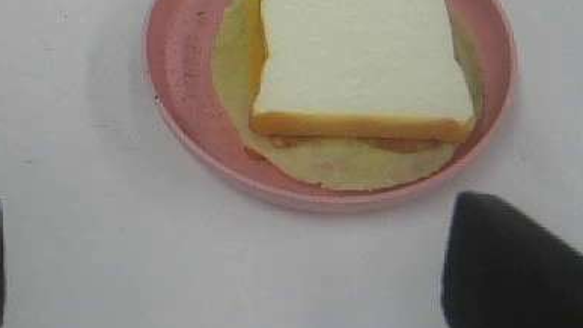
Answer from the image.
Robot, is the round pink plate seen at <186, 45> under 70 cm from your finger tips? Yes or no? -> Yes
